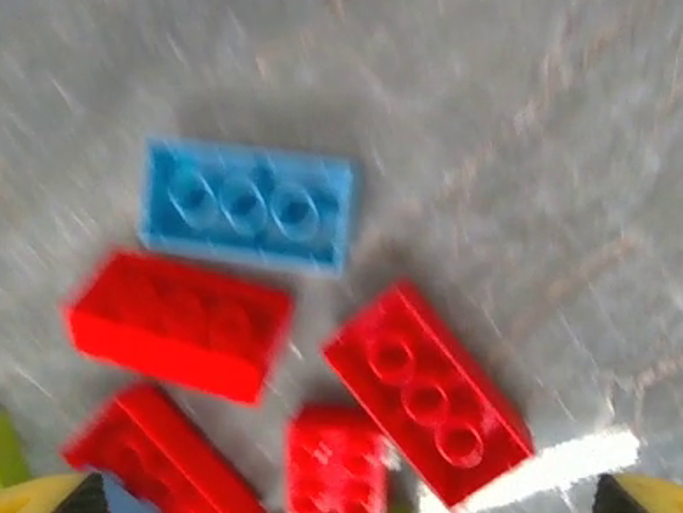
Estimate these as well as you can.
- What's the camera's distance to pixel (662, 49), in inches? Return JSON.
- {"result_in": 7.7}
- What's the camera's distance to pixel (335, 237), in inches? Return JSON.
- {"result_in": 8.0}
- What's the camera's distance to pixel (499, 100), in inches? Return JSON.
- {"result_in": 8.2}
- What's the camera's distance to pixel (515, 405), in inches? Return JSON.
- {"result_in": 8.7}
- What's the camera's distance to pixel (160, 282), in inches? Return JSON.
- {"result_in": 8.7}
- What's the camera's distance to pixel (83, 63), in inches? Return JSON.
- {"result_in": 9.2}
